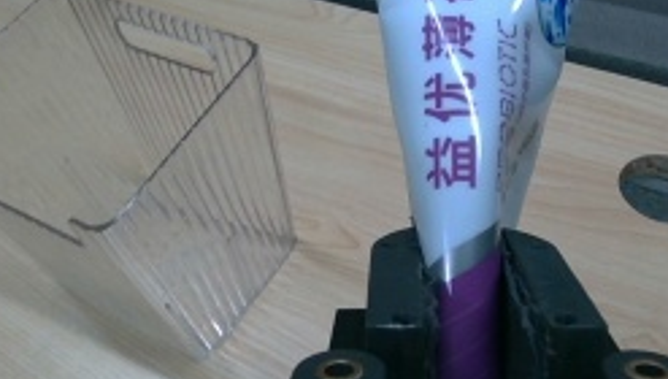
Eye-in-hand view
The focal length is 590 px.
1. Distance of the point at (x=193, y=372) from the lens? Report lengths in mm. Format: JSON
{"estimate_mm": 269}
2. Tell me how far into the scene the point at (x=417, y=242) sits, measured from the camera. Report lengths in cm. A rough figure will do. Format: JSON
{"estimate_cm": 10}
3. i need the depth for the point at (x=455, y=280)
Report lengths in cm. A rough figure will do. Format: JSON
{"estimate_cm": 9}
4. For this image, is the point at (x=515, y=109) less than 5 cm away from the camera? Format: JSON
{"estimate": false}
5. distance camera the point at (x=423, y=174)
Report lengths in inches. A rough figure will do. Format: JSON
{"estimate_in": 4}
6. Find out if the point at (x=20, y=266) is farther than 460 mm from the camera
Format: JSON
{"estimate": false}
